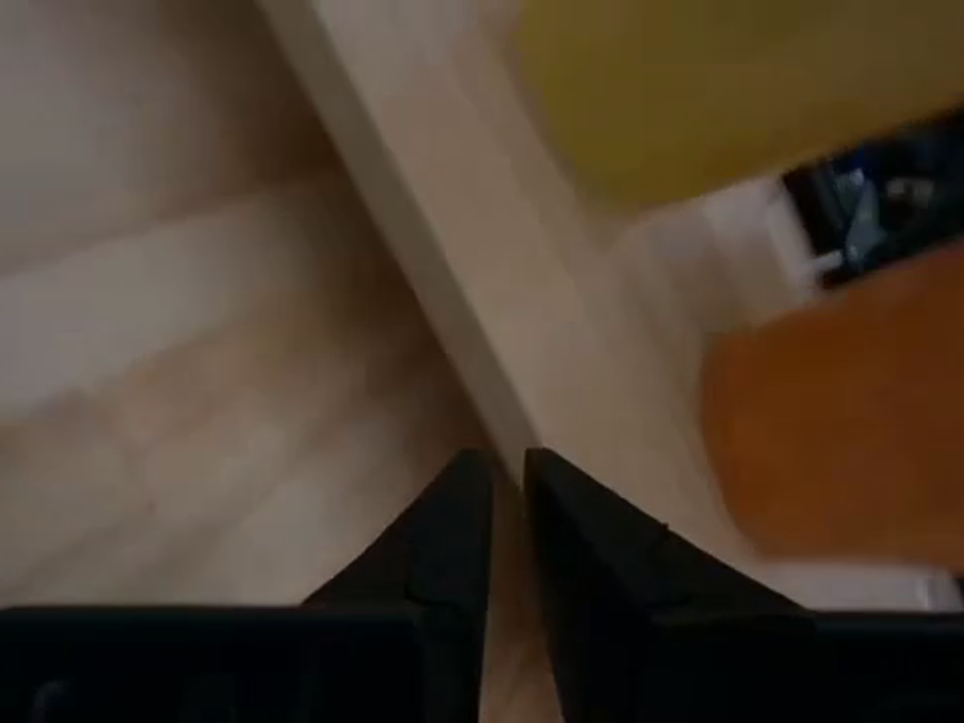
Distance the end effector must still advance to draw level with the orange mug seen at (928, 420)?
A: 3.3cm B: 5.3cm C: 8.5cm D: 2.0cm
A

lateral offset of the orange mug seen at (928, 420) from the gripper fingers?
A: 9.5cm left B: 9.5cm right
B

